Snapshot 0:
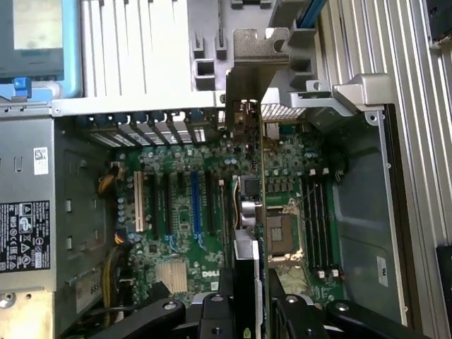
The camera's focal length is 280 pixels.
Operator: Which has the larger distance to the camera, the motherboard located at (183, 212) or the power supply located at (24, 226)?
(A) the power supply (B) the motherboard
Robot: (B)
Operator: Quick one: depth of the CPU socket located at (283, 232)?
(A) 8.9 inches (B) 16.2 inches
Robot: (B)
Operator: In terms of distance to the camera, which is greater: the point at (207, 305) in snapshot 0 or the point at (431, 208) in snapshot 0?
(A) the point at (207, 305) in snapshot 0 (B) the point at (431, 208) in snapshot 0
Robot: (B)
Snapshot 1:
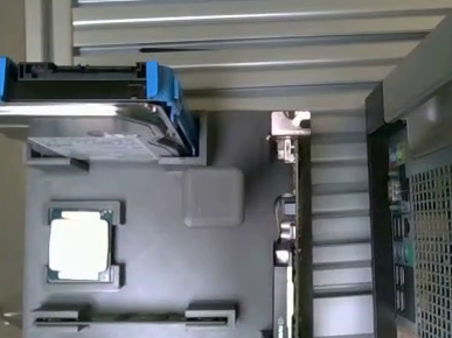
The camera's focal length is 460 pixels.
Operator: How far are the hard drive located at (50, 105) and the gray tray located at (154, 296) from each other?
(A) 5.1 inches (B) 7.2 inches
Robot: (B)
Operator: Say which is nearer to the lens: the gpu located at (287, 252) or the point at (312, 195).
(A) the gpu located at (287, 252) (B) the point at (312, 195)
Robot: (A)
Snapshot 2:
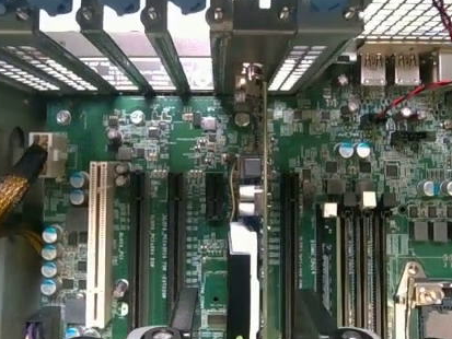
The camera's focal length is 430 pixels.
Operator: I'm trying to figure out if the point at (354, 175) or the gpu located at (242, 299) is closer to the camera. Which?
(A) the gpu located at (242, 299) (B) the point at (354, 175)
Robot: (A)
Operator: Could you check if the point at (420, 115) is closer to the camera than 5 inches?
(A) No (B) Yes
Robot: (A)
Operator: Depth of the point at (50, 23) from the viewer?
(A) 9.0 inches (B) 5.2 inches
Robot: (B)
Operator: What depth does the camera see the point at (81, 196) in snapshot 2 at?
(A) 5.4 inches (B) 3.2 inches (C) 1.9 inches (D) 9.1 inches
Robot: (D)
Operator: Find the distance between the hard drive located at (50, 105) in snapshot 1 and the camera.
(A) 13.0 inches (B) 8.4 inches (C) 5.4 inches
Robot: (B)
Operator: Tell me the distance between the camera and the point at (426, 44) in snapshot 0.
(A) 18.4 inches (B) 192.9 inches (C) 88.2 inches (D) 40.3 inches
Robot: (A)
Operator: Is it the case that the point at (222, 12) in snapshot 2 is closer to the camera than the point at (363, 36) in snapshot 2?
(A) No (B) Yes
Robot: (B)
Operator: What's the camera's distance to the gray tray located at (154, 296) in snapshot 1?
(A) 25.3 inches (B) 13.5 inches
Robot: (B)
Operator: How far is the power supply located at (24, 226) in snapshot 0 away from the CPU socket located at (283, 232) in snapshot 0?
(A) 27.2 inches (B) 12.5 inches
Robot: (B)
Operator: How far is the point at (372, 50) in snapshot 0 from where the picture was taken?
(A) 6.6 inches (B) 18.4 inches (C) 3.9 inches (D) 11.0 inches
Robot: (B)
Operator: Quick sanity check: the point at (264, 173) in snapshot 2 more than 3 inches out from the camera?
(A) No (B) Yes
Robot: (B)
